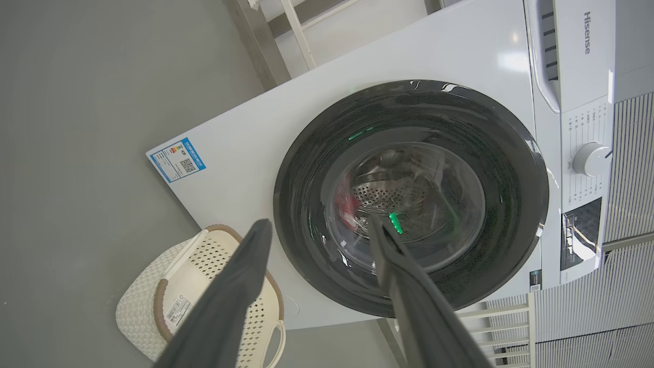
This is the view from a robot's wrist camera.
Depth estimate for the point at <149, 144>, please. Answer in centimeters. 51.3
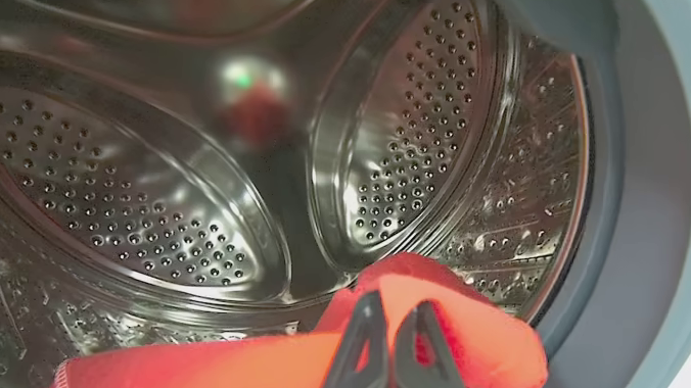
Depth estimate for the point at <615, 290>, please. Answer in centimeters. 19.6
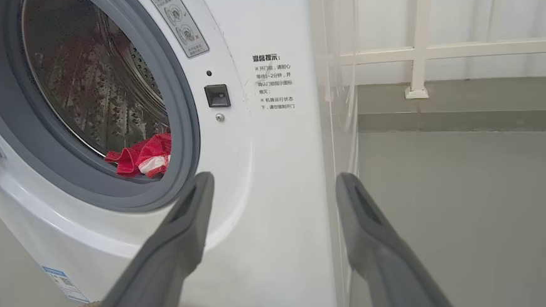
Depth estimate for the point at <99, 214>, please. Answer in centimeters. 44.4
